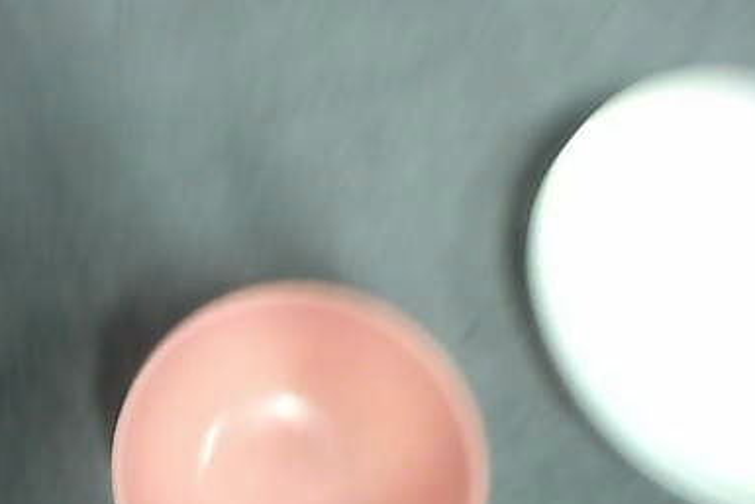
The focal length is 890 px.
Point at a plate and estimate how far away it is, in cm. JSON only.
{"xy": [740, 291], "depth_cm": 40.1}
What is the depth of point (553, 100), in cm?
42.4
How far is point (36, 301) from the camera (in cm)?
34.7
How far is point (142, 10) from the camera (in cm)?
39.5
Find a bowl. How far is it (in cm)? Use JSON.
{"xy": [301, 469], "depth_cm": 34.3}
